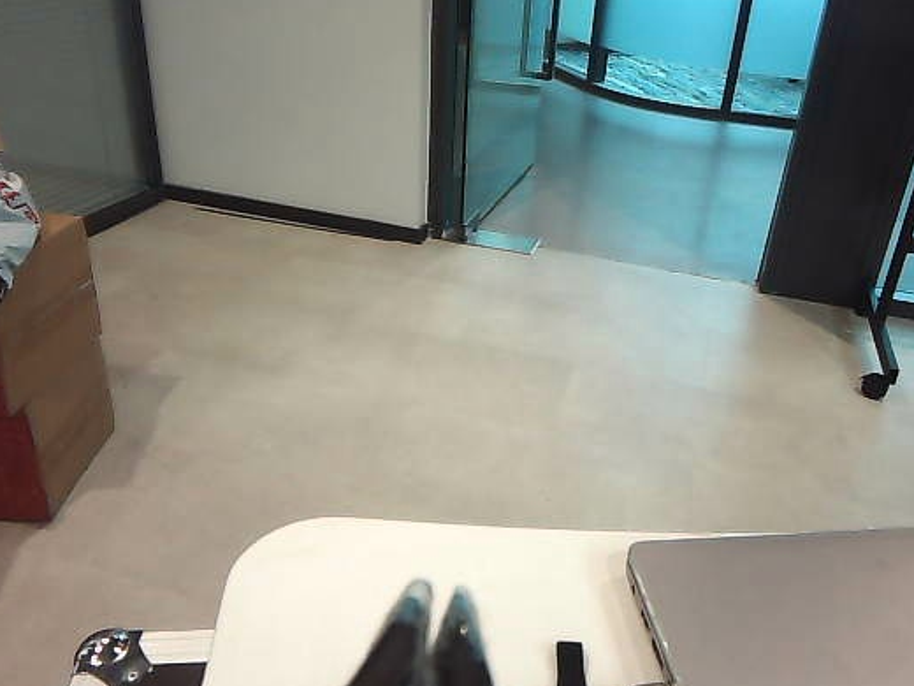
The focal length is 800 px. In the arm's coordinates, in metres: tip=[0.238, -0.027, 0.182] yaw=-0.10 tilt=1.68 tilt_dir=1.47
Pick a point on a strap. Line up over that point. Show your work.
Strap: pixel (572, 671)
Going straight down, the gripper lands: below the picture
Offset right in the picture ≈ 0.048 m
Offset up in the picture ≈ 0.204 m
Picture right, in the arm's axes = (cos(yaw), sin(yaw)) = (cos(-0.10), sin(-0.10)) = (0.995, -0.100)
Picture up, in the arm's axes = (-sin(yaw), cos(yaw)) = (0.100, 0.995)
Move = offset right · picture right + offset up · picture up = 0.048 · (0.995, -0.100) + 0.204 · (0.100, 0.995) = (0.068, 0.198) m
Target = tip + move = (0.238, -0.027) + (0.068, 0.198) = (0.306, 0.171) m
Distance to move = √(0.068² + 0.198²) = 0.209 m
Lined up already (within 0.02 m)? 0.209 ≥ 0.02, so no
